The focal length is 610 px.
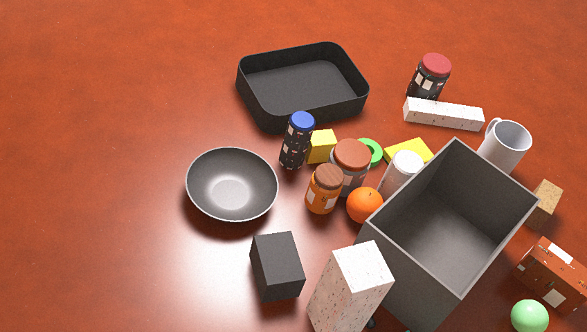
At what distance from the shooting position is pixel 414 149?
4.432ft

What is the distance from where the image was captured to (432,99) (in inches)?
57.32

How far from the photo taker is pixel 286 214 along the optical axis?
1213mm

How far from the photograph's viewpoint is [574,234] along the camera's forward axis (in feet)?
4.334

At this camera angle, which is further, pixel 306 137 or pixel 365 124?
pixel 365 124

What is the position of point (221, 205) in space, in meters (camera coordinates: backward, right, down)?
(-1.191, -0.141, 0.078)

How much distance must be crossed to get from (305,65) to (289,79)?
2.78 inches

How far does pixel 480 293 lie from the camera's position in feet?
3.879

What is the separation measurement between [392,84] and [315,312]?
0.686 meters

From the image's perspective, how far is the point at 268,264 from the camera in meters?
1.056

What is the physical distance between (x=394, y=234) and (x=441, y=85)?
1.336 feet

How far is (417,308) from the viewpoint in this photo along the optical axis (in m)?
1.055

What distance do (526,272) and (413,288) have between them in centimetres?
30.1

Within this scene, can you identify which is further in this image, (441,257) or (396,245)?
(441,257)

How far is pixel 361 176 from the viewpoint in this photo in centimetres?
121.5

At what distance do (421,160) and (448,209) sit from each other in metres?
0.158

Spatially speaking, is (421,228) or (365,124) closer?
(421,228)

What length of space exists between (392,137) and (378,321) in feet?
1.514

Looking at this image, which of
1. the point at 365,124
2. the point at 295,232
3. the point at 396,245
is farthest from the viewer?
the point at 365,124

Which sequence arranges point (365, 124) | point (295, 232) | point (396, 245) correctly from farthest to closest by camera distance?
1. point (365, 124)
2. point (295, 232)
3. point (396, 245)

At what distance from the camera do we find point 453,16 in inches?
68.77

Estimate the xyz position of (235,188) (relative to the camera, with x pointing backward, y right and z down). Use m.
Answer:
(-1.223, -0.118, 0.045)

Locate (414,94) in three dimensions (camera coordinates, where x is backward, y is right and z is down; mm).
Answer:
(-1454, 291, -172)
